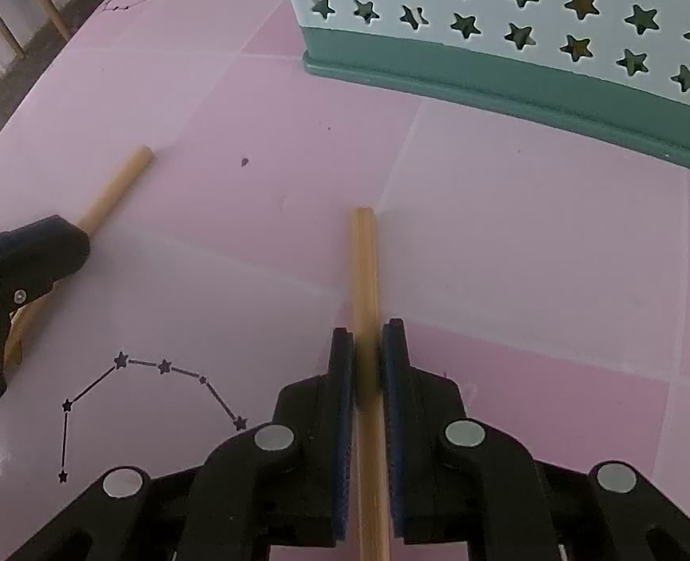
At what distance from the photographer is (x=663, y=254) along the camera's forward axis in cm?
12.2

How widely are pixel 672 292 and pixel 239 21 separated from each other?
0.741 ft

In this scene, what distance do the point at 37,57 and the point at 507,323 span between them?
1746mm

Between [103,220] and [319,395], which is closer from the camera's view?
[319,395]

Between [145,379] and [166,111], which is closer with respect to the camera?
[145,379]

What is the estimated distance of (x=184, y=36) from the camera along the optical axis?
227 millimetres

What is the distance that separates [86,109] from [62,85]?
0.047 metres

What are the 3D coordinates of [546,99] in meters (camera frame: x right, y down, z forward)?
(0.067, -0.059, 0.145)

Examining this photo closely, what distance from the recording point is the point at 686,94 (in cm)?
11.4

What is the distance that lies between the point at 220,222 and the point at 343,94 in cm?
6.8

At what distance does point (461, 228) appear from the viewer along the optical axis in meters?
0.142

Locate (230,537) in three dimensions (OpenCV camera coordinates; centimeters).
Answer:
(-1.6, 3.5, 5.9)

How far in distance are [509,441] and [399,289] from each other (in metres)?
0.067

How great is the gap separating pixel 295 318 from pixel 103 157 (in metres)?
0.124

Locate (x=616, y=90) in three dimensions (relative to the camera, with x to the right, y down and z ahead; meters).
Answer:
(0.085, -0.057, 0.128)

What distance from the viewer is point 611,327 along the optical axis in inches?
4.64

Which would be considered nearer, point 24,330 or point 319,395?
point 319,395

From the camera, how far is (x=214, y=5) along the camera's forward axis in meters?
0.236

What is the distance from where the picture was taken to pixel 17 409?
0.144 metres

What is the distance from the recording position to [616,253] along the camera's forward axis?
126 millimetres

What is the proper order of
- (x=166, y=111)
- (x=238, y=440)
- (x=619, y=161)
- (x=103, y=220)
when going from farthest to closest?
1. (x=166, y=111)
2. (x=103, y=220)
3. (x=619, y=161)
4. (x=238, y=440)

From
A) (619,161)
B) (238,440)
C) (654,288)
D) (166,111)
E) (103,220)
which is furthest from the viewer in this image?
(166,111)

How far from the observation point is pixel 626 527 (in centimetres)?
5.6
